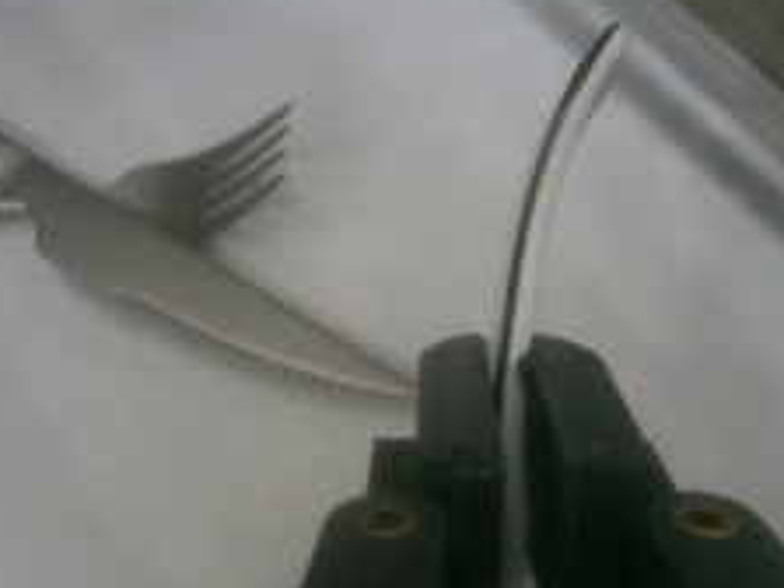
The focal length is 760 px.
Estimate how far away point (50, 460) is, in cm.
17.1
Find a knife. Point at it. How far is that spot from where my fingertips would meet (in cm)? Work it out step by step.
Where the fingertips would meet: pixel (496, 388), depth ≈ 11.2 cm
Knife: pixel (99, 243), depth ≈ 17.6 cm
Forward = object depth - fingertip depth = 17.6 - 11.2 = 6.4 cm
Right of the fingertips ≈ -8.7 cm
Down from the fingertips ≈ -3.0 cm
Distance = √(forward² + right² + down²) = √(6.4² + (-8.7)² + (-3.0)²) = 11.2 cm
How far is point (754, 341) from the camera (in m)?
0.151
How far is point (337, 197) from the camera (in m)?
0.175
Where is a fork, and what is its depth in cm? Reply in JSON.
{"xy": [194, 194], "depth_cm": 18.1}
